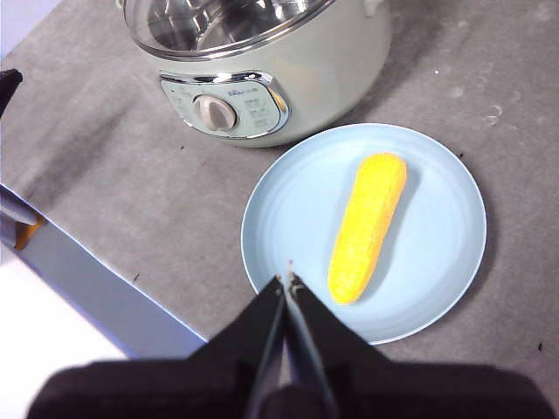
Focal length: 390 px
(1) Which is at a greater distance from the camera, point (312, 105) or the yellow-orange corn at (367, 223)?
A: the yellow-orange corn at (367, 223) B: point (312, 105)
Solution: B
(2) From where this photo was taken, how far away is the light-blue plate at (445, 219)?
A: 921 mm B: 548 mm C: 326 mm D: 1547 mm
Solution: C
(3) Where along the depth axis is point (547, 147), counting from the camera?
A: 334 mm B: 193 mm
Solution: A
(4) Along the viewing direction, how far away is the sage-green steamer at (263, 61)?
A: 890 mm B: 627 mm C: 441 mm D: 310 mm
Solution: D
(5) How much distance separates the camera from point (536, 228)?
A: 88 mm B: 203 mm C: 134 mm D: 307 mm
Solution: D
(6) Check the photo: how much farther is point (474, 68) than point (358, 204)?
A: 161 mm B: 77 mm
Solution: B
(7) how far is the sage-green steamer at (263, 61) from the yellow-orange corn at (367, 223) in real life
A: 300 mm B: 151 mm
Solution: B
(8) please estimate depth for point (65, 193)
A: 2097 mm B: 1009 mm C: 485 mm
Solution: C
